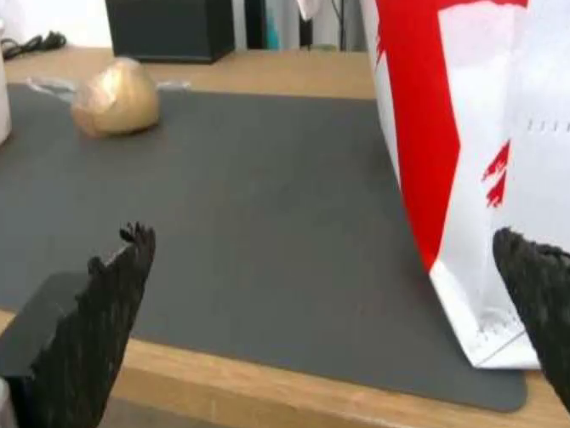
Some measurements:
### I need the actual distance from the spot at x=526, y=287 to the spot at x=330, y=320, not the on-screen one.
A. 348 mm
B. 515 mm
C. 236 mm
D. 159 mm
D.

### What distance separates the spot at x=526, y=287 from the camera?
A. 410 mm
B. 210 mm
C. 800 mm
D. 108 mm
D.

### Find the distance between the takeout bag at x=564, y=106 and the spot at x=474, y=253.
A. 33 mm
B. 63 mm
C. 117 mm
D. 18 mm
B.

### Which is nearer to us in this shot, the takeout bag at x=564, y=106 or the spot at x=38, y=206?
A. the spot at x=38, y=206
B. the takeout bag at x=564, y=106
B.

